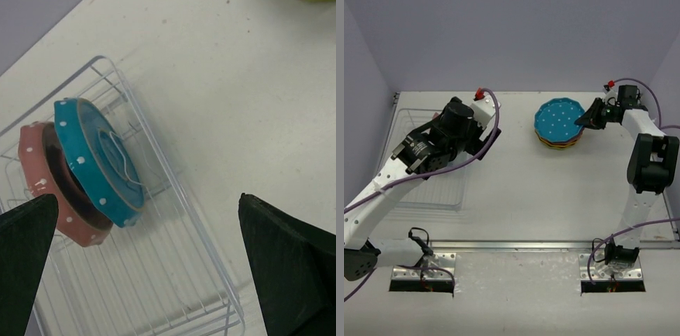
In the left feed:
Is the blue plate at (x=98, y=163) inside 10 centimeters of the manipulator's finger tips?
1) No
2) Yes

1

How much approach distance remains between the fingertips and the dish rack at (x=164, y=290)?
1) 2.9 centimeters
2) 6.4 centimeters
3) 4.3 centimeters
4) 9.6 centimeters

2

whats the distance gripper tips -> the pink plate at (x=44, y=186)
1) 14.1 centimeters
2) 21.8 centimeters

2

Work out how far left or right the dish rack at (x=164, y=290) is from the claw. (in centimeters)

right by 1.5 centimeters

